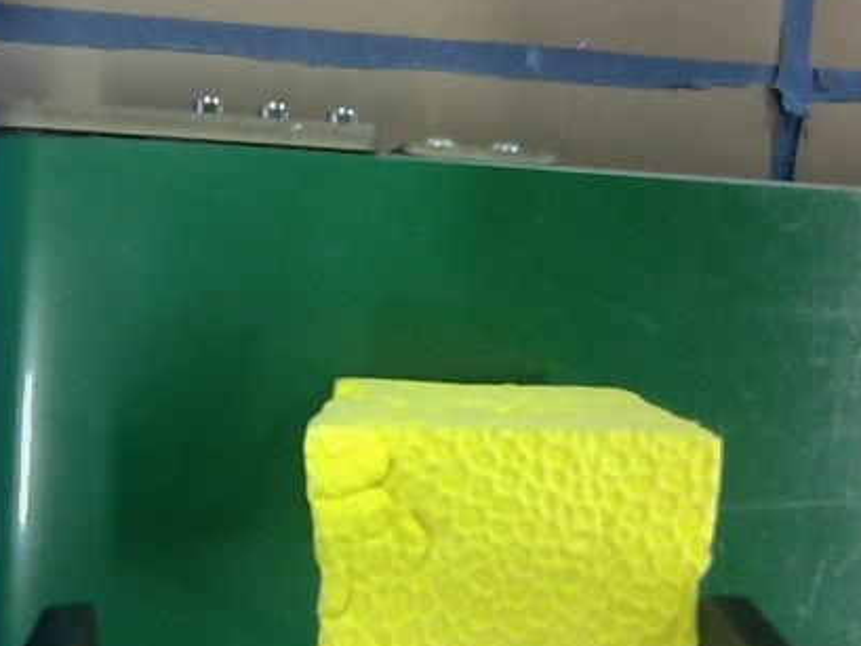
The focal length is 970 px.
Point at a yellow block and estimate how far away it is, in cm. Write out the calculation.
Location: (512, 594)
Edge pixels: (318, 578), (701, 580)
Size in pixels = √((701 − 318)² + (580 − 578)²) = 383 px
True size ≈ 5.6 cm
Distance from the camera = focal length × true size ÷ size in pixels = 970 × 5.6 ÷ 383 = 14.2 cm
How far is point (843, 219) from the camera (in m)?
0.21
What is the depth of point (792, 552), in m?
0.21
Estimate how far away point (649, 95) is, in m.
0.28
